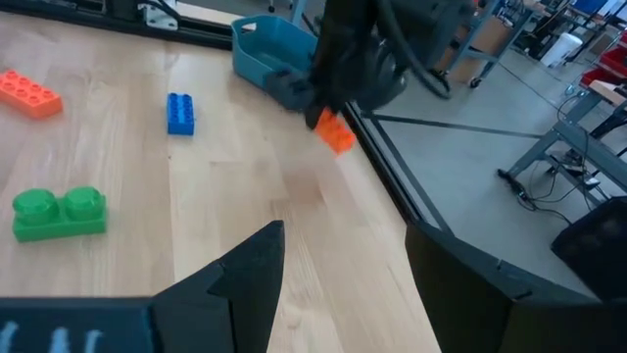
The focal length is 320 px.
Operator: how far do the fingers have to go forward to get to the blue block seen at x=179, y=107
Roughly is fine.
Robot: roughly 33 centimetres
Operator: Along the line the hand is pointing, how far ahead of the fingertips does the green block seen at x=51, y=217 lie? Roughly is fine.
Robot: roughly 14 centimetres
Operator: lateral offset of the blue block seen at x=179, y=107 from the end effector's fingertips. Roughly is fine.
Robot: left by 19 centimetres
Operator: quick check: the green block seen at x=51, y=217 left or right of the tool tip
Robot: left
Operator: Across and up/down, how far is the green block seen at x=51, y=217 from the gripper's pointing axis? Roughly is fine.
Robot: left by 23 centimetres; down by 7 centimetres
